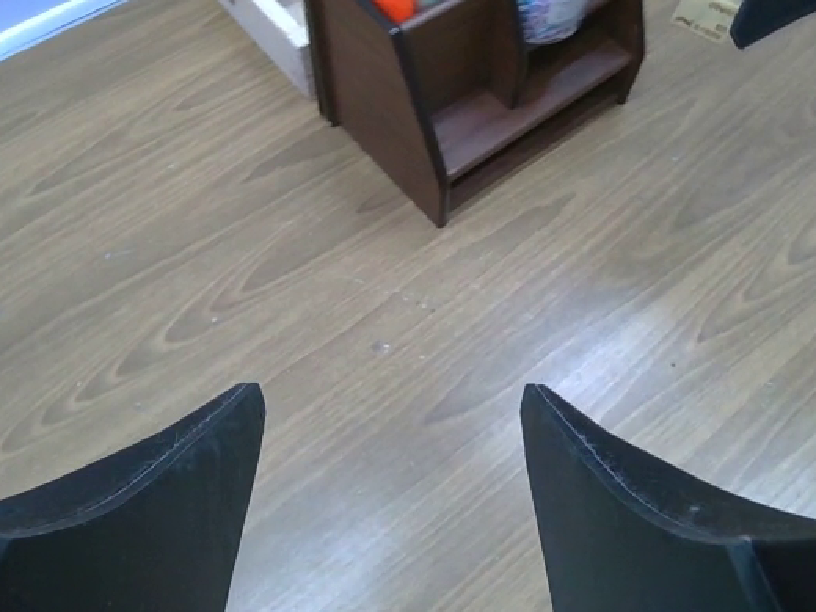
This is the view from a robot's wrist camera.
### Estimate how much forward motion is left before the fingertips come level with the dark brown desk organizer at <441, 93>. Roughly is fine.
28 centimetres

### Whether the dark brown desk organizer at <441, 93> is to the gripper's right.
yes

